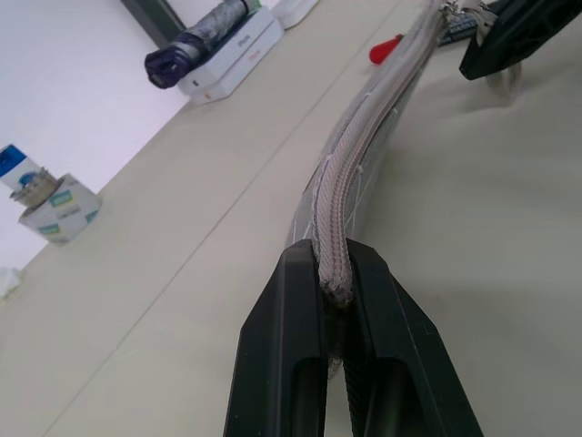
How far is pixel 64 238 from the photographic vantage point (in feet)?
1.623

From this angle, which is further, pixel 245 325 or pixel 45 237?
pixel 45 237

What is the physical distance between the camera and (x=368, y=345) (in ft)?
0.200

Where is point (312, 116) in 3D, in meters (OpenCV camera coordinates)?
(0.020, -0.100, 0.344)

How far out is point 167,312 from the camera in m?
0.260

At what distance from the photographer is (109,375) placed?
248 millimetres

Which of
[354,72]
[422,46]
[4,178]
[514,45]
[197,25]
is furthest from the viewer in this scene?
[197,25]

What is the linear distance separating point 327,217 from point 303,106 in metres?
0.314

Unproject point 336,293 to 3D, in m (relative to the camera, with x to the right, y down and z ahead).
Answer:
(0.009, 0.014, 0.070)

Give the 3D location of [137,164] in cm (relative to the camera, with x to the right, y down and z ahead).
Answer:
(-24.5, -9.0, 56.8)

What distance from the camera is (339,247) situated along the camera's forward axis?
75 millimetres

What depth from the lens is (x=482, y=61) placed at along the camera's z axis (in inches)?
7.51

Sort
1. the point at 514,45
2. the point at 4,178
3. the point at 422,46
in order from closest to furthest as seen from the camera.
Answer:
the point at 422,46 < the point at 514,45 < the point at 4,178

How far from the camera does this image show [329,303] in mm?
71

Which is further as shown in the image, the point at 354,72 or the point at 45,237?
the point at 45,237

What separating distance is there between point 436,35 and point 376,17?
33.6 cm

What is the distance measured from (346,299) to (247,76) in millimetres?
545

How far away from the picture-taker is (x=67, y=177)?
1.654 ft

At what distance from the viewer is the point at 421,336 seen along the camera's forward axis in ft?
0.205

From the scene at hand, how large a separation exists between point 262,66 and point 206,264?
0.385m

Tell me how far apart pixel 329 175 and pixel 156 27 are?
942 millimetres

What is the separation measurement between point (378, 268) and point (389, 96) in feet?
0.174

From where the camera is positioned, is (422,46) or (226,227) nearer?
(422,46)
